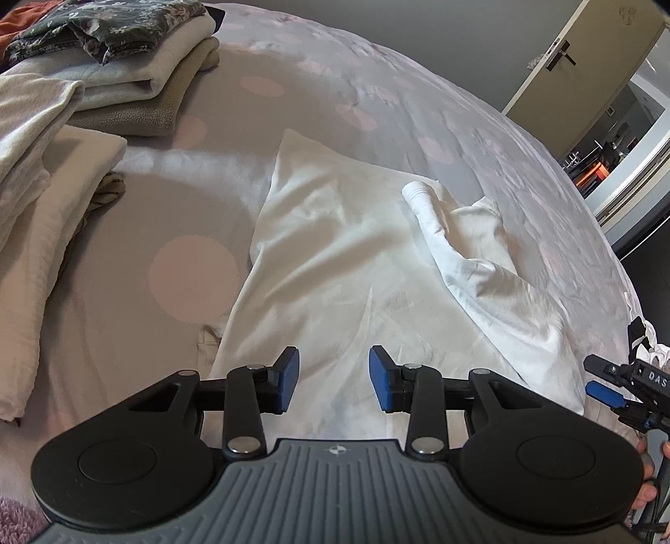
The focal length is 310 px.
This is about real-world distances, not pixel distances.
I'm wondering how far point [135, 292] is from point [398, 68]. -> Around 90.1 cm.
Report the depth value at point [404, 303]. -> The camera is 26.2 cm from point [404, 303].
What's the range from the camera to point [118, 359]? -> 16.0 cm or so.
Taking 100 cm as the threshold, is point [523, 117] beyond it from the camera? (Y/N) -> Y.
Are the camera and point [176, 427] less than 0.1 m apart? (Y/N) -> Y.
